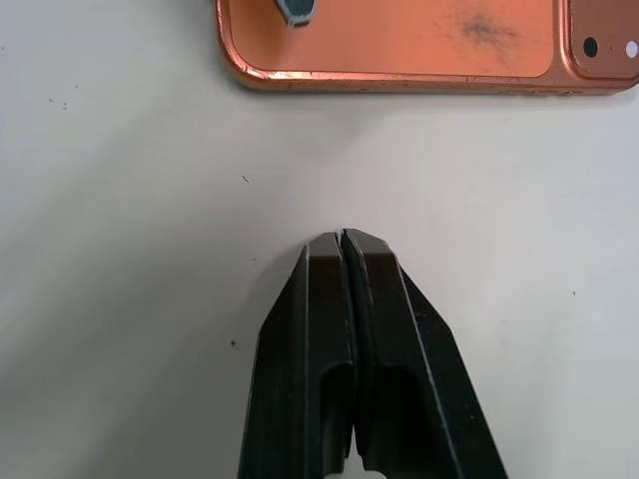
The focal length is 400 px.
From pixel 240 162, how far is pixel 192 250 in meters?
0.025

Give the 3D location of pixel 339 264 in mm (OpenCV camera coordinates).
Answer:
(5, 5, 75)

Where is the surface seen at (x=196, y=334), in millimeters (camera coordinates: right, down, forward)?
(-28, 23, 91)

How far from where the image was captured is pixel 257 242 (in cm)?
9.8

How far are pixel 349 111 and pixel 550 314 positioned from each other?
88mm

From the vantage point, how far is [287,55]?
0.092m

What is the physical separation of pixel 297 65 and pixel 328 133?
0.019 metres

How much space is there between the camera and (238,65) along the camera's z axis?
3.52 inches

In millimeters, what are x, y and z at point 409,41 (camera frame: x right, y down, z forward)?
(25, -53, 105)

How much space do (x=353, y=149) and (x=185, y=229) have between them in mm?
49

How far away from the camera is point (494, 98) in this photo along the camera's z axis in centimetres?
12.6

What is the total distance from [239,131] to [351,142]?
30mm

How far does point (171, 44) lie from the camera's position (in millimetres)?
93

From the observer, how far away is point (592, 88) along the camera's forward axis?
0.423ft

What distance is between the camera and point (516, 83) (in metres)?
0.118

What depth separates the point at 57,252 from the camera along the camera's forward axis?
0.087m

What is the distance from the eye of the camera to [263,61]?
0.091 m

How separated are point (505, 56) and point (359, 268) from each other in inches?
3.48
